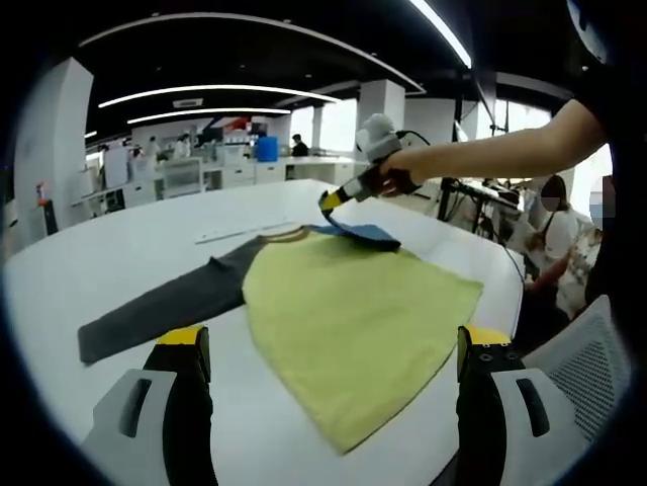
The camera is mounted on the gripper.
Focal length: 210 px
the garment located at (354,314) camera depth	27.9 centimetres
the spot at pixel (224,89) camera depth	376.2 centimetres
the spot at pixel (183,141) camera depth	429.2 centimetres
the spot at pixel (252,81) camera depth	365.0 centimetres
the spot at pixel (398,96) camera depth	373.8 centimetres
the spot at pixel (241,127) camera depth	507.0 centimetres
